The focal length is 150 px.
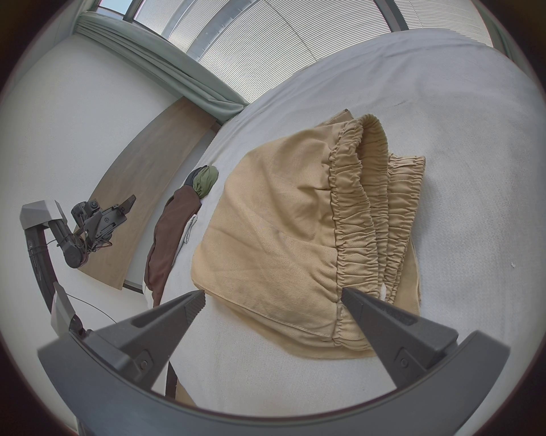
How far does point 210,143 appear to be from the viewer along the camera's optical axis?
1.111 meters

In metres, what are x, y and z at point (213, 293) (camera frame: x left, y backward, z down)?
(0.054, -0.124, 0.070)

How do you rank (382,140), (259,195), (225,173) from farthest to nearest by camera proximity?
(225,173), (259,195), (382,140)

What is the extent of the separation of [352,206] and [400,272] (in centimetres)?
5.8

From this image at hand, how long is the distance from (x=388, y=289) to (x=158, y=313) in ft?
0.435

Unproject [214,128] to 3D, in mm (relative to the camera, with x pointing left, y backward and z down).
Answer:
(521, -1152, -816)

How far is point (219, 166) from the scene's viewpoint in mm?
485

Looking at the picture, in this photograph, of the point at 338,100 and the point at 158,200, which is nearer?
the point at 338,100

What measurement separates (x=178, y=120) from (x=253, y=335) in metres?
1.390

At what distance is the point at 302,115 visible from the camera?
27.5 centimetres

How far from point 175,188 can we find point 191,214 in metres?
0.661

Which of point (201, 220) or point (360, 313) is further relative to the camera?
point (201, 220)

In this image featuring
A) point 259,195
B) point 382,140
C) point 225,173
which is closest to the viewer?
point 382,140

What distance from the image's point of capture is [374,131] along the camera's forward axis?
88 millimetres

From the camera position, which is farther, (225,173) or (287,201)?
(225,173)

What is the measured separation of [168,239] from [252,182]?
37.5cm

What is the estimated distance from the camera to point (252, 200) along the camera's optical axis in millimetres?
159

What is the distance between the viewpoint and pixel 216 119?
1153 millimetres

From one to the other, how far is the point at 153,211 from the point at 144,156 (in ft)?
1.226

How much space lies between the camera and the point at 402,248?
0.080 m

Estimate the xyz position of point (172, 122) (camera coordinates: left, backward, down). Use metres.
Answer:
(0.766, -0.872, -0.744)

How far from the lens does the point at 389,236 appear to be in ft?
0.291

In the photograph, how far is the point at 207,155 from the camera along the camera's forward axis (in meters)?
0.789
